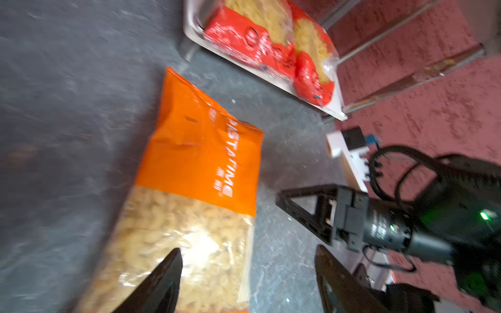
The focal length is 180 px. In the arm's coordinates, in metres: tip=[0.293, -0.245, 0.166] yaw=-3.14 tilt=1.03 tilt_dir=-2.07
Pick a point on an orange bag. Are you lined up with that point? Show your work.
Orange bag: at (188, 209)
Spot straight below the gripper: (172, 245)
Offset right in the image ≈ 0.011 m
Offset up in the image ≈ 0.034 m
Image right, in the arm's axes = (cos(yaw), sin(yaw)) = (cos(-3.14), sin(-3.14)) = (-1.000, -0.002)
Image up, in the arm's axes = (-sin(yaw), cos(yaw)) = (0.002, -1.000)
Move = offset right × image right + offset up × image up = 0.011 × (-1.000, -0.002) + 0.034 × (0.002, -1.000) = (-0.011, -0.034) m
New position = tip + move = (0.293, -0.245) + (-0.011, -0.034) = (0.282, -0.279) m
Distance to move = √((-0.011)² + (-0.034)²) = 0.036 m
Lined up (within 0.02 m)? 0.036 ≥ 0.02, so no
